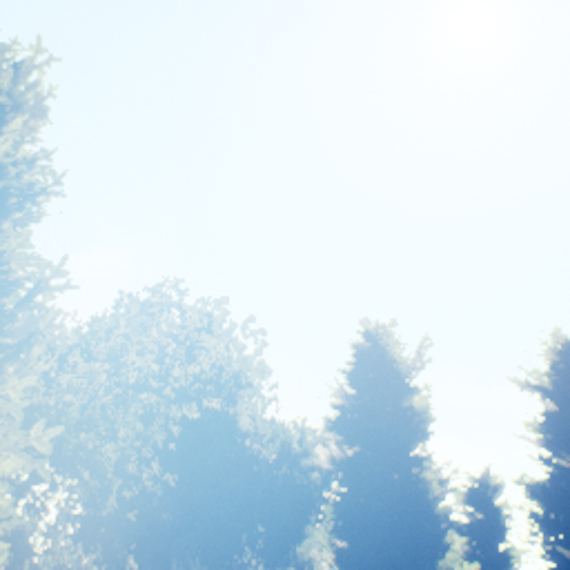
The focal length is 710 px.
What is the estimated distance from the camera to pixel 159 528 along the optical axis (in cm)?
6058

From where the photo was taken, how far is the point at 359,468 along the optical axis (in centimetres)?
2830

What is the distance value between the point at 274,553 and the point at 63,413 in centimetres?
3588

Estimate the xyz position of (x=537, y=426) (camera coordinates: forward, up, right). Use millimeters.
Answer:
(52519, -9617, 17101)

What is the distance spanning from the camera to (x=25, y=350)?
13487 mm

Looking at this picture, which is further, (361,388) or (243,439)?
(243,439)

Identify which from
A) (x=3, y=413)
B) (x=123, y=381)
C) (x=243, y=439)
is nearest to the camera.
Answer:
(x=3, y=413)

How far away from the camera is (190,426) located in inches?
2085

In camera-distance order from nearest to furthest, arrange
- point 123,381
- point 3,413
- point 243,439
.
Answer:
point 3,413 < point 123,381 < point 243,439

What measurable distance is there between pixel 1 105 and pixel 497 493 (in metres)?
54.5

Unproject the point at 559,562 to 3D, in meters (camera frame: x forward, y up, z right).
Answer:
(48.29, -17.23, 16.86)

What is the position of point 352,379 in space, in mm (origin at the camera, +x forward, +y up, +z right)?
(29649, -3752, 2563)

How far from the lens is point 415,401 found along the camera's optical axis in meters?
29.0

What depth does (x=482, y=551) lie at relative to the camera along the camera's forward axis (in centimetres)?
5847

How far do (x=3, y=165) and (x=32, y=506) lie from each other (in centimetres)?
1676

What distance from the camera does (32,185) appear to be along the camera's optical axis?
1507cm

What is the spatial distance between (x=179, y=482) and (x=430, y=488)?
3114cm

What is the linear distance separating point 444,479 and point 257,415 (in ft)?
102

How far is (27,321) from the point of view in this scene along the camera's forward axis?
1466 centimetres

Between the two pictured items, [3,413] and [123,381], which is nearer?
[3,413]

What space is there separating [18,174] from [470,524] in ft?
173

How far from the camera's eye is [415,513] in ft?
84.5
